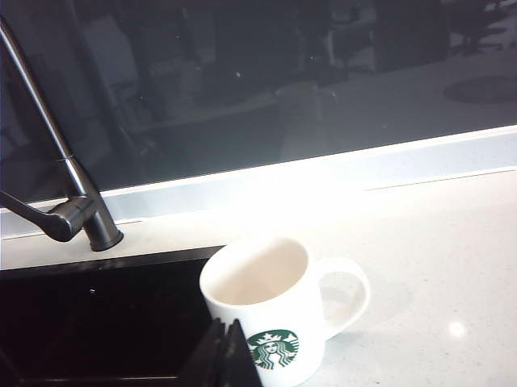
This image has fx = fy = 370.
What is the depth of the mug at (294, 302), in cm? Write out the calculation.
Physical span ≈ 10.2 cm
Edges: (246, 238), (324, 343)
Span in the image = √((324 - 246)² + (343 - 238)²) = 131 px
Distance = focal length × physical span / span in the image = 370 × 10.2 / 131 = 28.8 cm
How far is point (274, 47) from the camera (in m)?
0.459
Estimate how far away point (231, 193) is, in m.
0.548
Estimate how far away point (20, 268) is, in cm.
54.1
